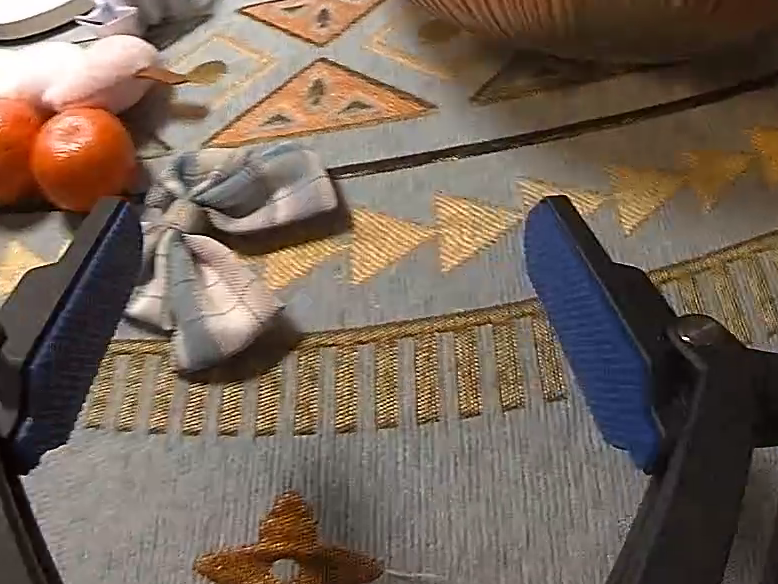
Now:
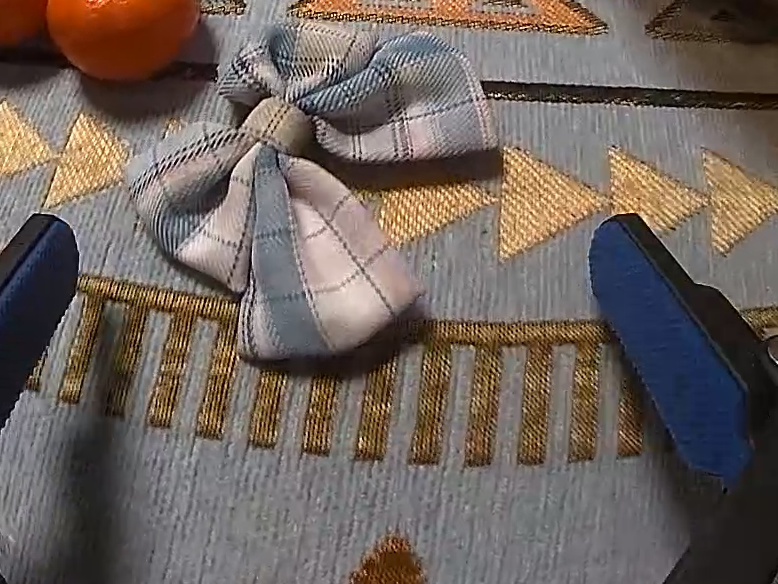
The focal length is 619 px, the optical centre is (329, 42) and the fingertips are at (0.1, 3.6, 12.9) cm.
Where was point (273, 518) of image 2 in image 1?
[202, 484]
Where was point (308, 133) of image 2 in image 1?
[203, 218]
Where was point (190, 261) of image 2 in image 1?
[136, 315]
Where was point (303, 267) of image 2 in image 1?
[201, 302]
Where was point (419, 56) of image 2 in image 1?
[277, 156]
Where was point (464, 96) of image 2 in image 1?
[310, 177]
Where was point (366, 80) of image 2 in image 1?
[240, 178]
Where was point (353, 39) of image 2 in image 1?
[234, 153]
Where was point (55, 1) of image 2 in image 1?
[35, 160]
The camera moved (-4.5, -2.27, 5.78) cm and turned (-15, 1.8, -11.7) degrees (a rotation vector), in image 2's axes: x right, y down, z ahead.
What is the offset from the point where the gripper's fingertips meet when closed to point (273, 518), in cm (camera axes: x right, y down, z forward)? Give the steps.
Match in image 1: (202, 484)
Lens distortion: significant, but it mostly cancels in the depth
With the camera's turn undone = (202, 484) rotated by (15, -1.8, 11.7) degrees = (137, 246)
Parallax in y = 246 - 518 = -272 px
Pixels from centre = 246 - 42 = 204 px
Depth = (focal length * move down - pixels from centre * move ahead) / parallax = (619 * (-2.27) - 204 * 5.78) / (-272) = (-1405.13 - 1179.12) / (-272) = -2584.25 / (-272) = 9.5 cm
Right of the camera ≈ -1.1 cm
Down from the camera ≈ 9.4 cm
From the fingertips = (right, down, depth) - fingertips = (-1.1, 9.4, 9.5) - (0.1, 3.6, 12.9) = (-1.2, 5.8, -3.4) cm
Between the fingers? no
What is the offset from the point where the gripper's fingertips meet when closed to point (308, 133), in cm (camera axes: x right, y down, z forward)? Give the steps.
Match in image 1: (203, 218)
Lens distortion: small
With the camera's turn undone = (203, 218) rotated by (15, -1.8, 11.7) degrees = (171, 23)
Parallax in x = 171 - 308 = -137 px
Pixels from centre = 171 - 329 = -158 px
Depth = (focal length * move right - pixels from centre * move ahead) / parallax = (619 * (-4.5) - (-158) * 5.78) / (-137) = (-2785.5 - (-913.24)) / (-137) = -1872.26 / (-137) = 13.7 cm
Right of the camera = (x - centre x) * depth / focal length = (308 - 329) * 13.7 / 619 = -0.5 cm
Down from the camera = (y - centre y) * depth / focal length = (133 - 42) * 13.7 / 619 = 2.0 cm
From the fingertips = (right, down, depth) - fingertips = (-0.5, 2.0, 13.7) - (0.1, 3.6, 12.9) = (-0.6, -1.6, 0.8) cm
Between the fingers? maybe
